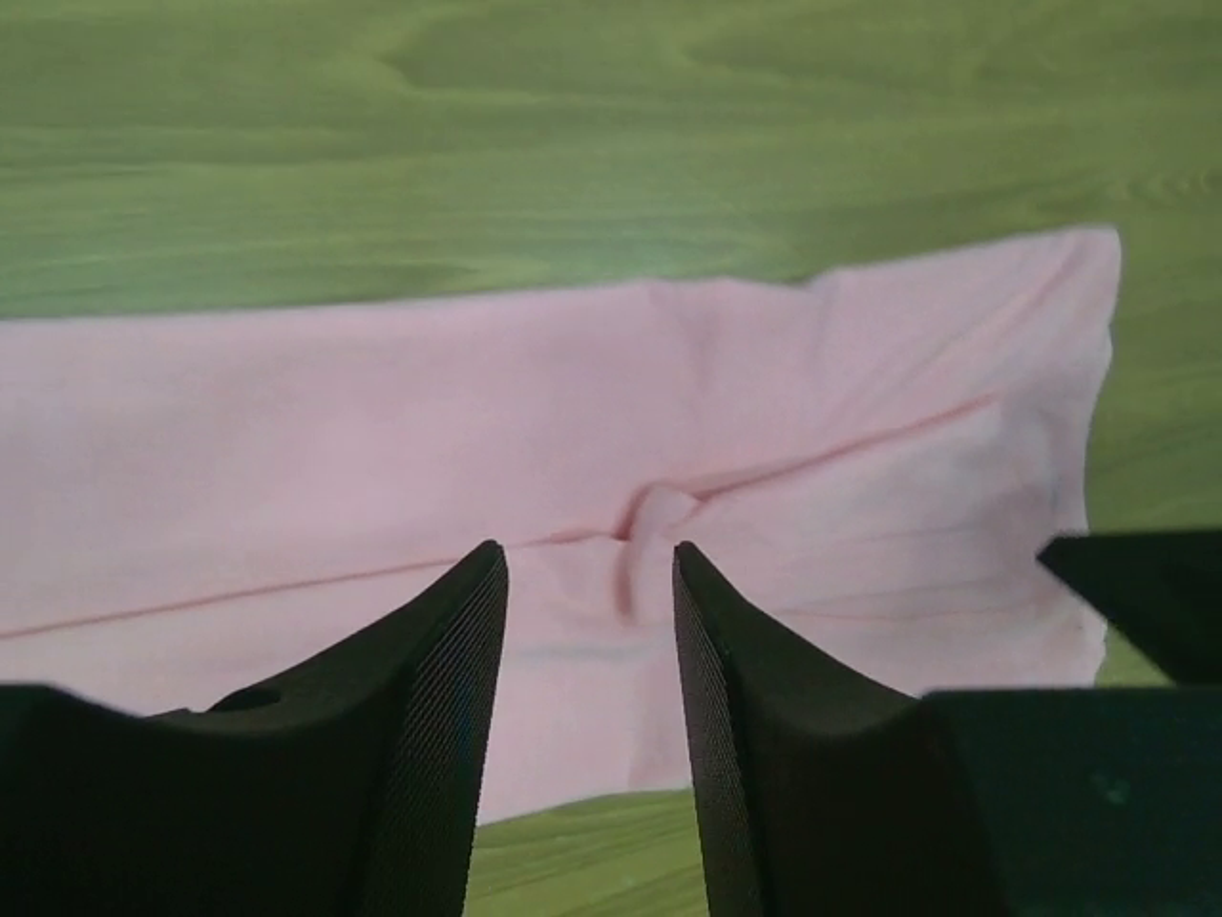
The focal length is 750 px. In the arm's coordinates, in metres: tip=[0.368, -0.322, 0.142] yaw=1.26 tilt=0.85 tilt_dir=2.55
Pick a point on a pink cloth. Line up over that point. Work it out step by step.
Pink cloth: at (231, 488)
Going straight down, the gripper lands at: (494, 486)
Gap right in the picture ≈ -0.087 m
Gap up in the picture ≈ 0.003 m
Picture right, in the arm's axes = (cos(yaw), sin(yaw)) = (cos(1.26), sin(1.26)) = (0.306, 0.952)
Picture up, in the arm's axes = (-sin(yaw), cos(yaw)) = (-0.952, 0.306)
Move = gap right × picture right + gap up × picture up = -0.087 × (0.306, 0.952) + 0.003 × (-0.952, 0.306) = (-0.029, -0.082) m
Target = tip + move = (0.368, -0.322) + (-0.029, -0.082) = (0.339, -0.404) m
Length of the move = √((-0.029)² + (-0.082)²) = 0.087 m
Already lined up (within 0.02 m)? 0.087 ≥ 0.02, so no
